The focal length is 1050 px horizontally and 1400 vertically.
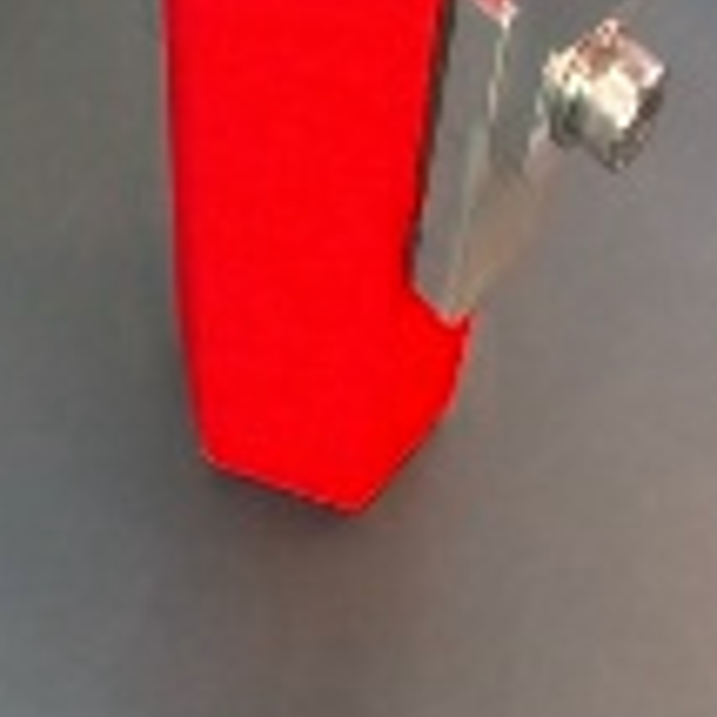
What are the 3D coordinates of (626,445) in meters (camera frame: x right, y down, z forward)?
(0.047, 0.012, 0.192)

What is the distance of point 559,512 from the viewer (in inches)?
7.26

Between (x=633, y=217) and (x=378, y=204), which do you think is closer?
(x=378, y=204)

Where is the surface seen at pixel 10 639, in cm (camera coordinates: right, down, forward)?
(-5.5, 3.3, 16.2)

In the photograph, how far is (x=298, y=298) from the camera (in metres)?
0.14

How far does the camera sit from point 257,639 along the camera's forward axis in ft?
0.55

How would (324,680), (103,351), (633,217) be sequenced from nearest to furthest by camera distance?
(324,680) < (103,351) < (633,217)

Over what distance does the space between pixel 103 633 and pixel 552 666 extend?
72 mm

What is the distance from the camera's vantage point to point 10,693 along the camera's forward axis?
15.8 cm

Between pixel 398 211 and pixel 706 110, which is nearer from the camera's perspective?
pixel 398 211

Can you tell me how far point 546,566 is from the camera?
0.18 m

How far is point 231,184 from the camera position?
0.13 metres

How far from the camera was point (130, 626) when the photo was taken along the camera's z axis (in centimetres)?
16.5

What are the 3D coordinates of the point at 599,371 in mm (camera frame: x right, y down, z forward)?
(44, 2, 199)

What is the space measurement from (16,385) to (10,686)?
0.138 ft

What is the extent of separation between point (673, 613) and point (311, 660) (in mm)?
60

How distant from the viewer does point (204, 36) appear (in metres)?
0.12

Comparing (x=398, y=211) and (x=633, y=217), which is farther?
(x=633, y=217)

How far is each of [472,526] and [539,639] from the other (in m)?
0.02

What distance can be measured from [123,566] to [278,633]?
27 mm

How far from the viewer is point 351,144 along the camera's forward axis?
0.409 ft

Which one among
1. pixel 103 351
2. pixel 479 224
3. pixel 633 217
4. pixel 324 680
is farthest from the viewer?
pixel 633 217
